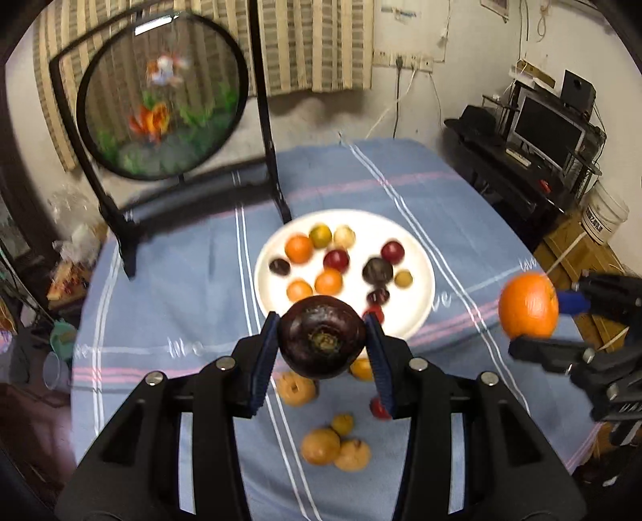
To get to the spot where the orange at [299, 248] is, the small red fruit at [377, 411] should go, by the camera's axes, 9.5 cm to the left, 18.6 cm up and 12.8 cm forward.
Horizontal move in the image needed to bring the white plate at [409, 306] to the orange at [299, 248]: left.
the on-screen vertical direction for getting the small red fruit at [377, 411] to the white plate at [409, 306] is up
